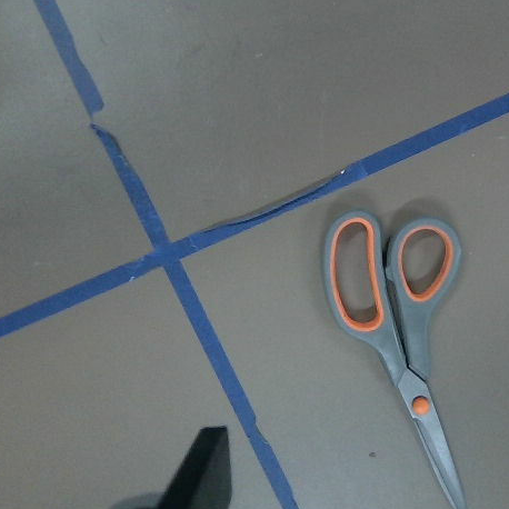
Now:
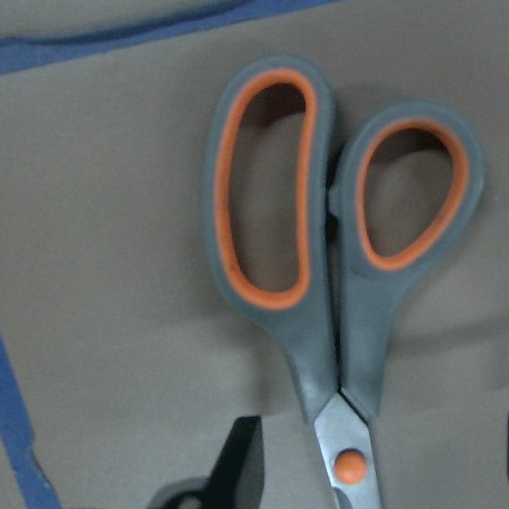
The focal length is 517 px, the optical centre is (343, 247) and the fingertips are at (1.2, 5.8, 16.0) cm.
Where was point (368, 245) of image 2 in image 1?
[409, 291]
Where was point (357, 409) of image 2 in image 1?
[418, 375]
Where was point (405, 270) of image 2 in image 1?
[430, 300]
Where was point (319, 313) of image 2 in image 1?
[391, 329]
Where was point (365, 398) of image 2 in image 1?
[421, 368]
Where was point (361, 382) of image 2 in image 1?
[418, 360]
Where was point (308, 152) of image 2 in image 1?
[372, 253]
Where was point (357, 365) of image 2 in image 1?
[414, 352]
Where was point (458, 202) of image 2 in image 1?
[450, 263]
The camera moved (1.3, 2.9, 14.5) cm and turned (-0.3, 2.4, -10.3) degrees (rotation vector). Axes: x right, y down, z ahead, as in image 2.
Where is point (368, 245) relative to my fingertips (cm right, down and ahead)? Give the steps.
In image 1: (409, 291)
Lens distortion: small
Corrected for the turn = (409, 291) rotated by (0.3, -2.4, 10.3) degrees = (379, 297)
Parallax in y = 297 − 245 = 52 px
Pixels from centre = 297 − 247 = 50 px
Depth = (focal length × move down − pixels from centre × move ahead) / parallax = (517 × 2.9 − 50 × 14.5) / 52 = (1499.3 − 725) / 52 = 774.3 / 52 = 14.9 cm
Right of the camera = (x − centre x) × depth / focal length = (368 − 343) × 14.9 / 517 = 0.7 cm
Down from the camera = (y − centre y) × depth / focal length = (245 − 247) × 14.9 / 517 = -0.1 cm
From the fingertips = (right, down, depth) − fingertips = (0.7, -0.1, 14.9) − (1.2, 5.8, 16.0) = (-0.5, -5.9, -1.1) cm
Between the fingers? no
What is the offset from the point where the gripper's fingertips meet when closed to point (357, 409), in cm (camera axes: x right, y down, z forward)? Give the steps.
In image 1: (418, 375)
Lens distortion: small
Corrected for the turn = (418, 375) rotated by (0.3, -2.4, 10.3) degrees = (372, 381)
Parallax in y = 381 − 409 = -28 px
Pixels from centre = 381 − 247 = 134 px
Depth = (focal length × move down − pixels from centre × move ahead) / parallax = (517 × 2.9 − 134 × 14.5) / (-28) = (1499.3 − 1943) / (-28) = -443.7 / (-28) = 15.8 cm
Right of the camera = (x − centre x) × depth / focal length = (357 − 343) × 15.8 / 517 = 0.4 cm
Down from the camera = (y − centre y) × depth / focal length = (409 − 247) × 15.8 / 517 = 5.0 cm
From the fingertips = (right, down, depth) − fingertips = (0.4, 5.0, 15.8) − (1.2, 5.8, 16.0) = (-0.8, -0.8, -0.2) cm
Between the fingers? yes
